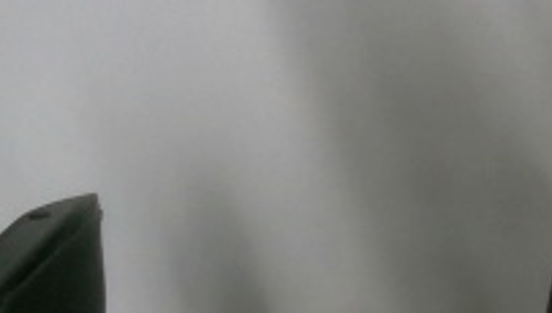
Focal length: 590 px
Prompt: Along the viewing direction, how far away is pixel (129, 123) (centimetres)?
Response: 15.5 cm

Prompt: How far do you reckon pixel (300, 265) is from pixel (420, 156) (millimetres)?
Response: 43 mm

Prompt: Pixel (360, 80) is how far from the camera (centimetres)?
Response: 16.2 cm

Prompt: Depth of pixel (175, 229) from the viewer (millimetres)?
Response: 150 mm

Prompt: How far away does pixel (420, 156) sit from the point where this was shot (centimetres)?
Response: 15.9 cm

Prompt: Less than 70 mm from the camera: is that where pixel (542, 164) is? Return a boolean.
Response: False

